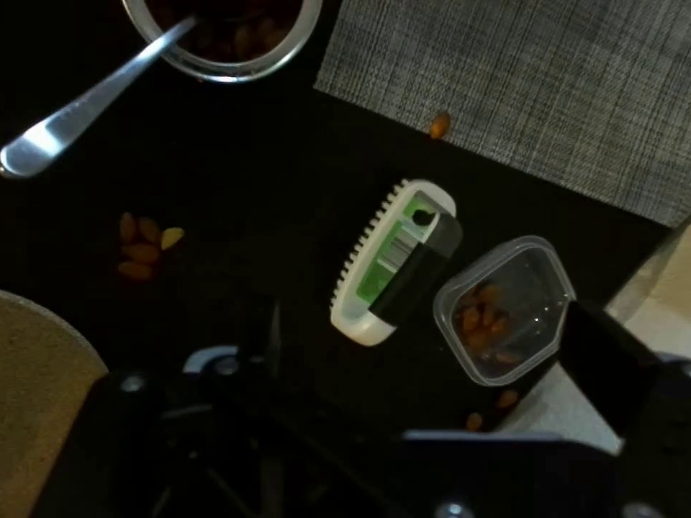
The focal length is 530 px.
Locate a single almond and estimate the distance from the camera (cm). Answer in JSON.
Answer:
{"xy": [440, 125], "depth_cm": 33.0}

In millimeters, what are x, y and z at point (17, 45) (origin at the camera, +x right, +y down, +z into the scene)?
(-162, -106, 254)

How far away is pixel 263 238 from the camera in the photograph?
12.66 inches

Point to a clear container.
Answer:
[506, 309]

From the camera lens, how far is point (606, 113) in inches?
14.34

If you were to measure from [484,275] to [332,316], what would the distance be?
0.324 ft

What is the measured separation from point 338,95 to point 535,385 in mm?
275

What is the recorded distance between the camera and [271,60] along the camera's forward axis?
0.23m

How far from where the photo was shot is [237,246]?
0.32 meters

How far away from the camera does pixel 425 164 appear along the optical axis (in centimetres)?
33.8

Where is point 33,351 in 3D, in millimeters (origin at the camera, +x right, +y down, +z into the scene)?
(-179, 53, 294)

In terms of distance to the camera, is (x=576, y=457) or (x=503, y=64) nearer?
(x=576, y=457)

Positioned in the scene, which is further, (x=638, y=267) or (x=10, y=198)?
(x=638, y=267)

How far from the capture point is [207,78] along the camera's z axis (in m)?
0.23

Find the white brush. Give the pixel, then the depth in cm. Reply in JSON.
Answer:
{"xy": [394, 262], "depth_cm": 30.6}

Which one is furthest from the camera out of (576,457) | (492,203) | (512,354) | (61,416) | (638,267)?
(638,267)

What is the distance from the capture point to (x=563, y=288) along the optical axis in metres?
0.39

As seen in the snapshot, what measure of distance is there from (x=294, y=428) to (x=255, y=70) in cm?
18.7

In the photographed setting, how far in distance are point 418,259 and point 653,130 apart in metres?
0.22

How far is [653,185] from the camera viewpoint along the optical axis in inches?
15.52
